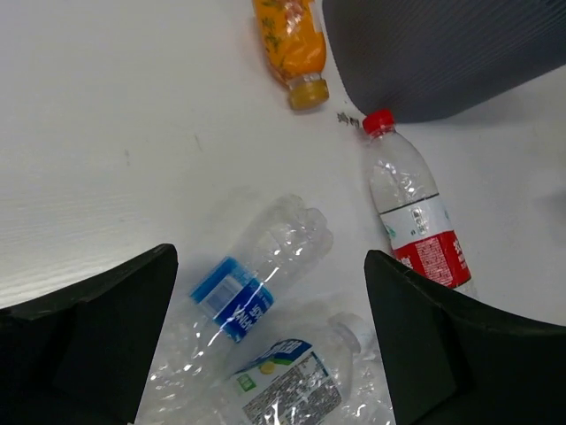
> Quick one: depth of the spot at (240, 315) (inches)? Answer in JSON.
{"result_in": 10.0}
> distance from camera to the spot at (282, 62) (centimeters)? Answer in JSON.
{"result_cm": 33.5}
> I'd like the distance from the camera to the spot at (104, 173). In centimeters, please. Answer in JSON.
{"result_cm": 29.3}
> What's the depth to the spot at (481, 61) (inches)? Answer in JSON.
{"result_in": 11.4}
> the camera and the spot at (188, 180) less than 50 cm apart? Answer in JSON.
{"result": true}
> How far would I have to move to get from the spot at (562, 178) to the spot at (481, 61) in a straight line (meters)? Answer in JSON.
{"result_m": 0.344}
